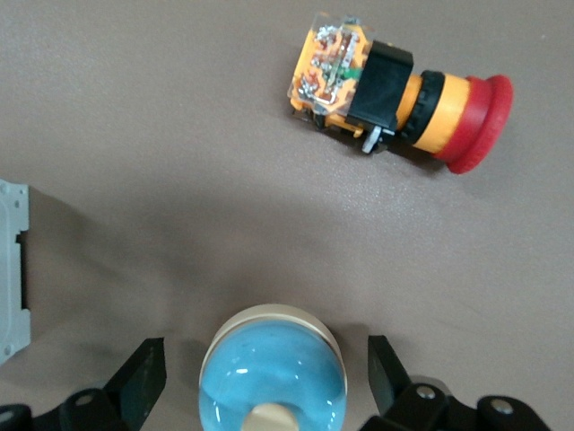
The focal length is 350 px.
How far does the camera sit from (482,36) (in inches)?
5.95

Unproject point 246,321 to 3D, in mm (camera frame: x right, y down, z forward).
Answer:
(-18, 45, 149)

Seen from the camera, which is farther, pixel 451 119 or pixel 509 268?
pixel 509 268

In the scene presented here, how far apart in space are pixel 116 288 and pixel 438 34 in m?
0.182

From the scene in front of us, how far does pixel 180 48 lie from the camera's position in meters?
0.151

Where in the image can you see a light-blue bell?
[273,382]

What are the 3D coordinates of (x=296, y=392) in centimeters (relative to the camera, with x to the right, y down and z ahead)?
(0.3, 6.3, 12.4)

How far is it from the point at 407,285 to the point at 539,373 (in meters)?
0.074

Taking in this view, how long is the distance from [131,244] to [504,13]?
0.635 ft

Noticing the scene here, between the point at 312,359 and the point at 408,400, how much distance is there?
40 millimetres

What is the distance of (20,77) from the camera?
151 mm

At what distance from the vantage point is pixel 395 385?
0.375 ft

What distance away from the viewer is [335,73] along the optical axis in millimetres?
126

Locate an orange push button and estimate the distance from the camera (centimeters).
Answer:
[404,94], 12.7 centimeters

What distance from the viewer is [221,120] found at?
0.499 feet

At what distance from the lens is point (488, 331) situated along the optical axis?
6.18 inches

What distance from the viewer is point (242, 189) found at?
0.504 ft

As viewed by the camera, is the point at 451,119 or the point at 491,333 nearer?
the point at 451,119

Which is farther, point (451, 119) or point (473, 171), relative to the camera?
point (473, 171)
